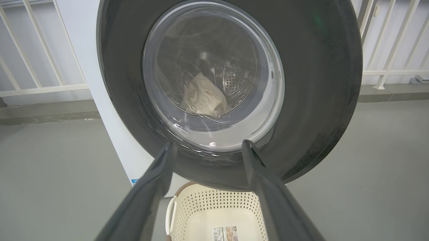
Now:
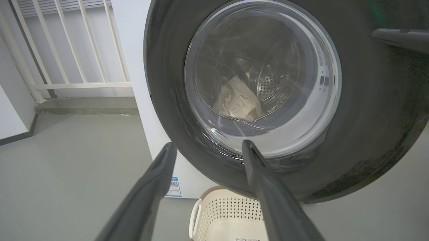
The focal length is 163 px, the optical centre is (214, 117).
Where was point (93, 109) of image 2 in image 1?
[52, 116]
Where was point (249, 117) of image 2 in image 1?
[214, 113]
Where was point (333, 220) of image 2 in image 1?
[299, 197]
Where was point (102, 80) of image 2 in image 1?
[58, 84]
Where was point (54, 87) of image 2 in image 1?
[3, 95]
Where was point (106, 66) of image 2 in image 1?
[62, 67]
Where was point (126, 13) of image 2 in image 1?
[73, 11]
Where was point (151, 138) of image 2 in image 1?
[117, 141]
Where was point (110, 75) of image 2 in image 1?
[67, 77]
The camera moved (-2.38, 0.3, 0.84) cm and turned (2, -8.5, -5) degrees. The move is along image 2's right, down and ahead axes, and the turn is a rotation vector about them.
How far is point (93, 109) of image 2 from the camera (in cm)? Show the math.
In image 1: (52, 116)
Lens distortion: too large to triangulate
Estimated depth ~ 122.5 cm
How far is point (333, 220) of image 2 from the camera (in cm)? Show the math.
In image 1: (299, 197)
Lens distortion: too large to triangulate
Estimated depth ~ 50.5 cm
